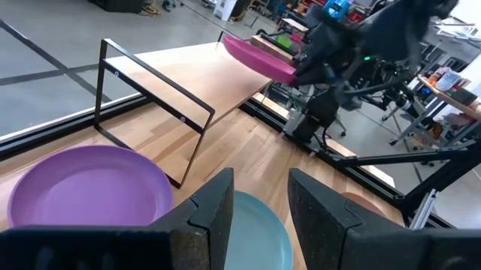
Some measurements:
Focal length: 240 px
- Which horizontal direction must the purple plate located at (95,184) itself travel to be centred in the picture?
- Right
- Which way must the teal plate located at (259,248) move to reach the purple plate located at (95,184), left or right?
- Left
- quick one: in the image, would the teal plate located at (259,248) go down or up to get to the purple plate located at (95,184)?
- Up
